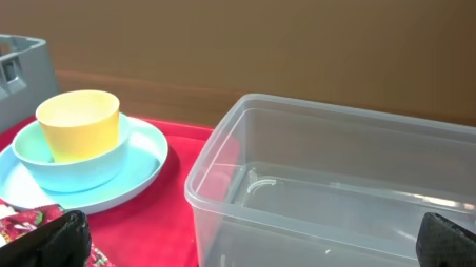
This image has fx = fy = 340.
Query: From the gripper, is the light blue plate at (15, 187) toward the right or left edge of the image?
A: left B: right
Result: A: left
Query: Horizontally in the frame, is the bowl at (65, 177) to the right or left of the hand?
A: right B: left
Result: B: left
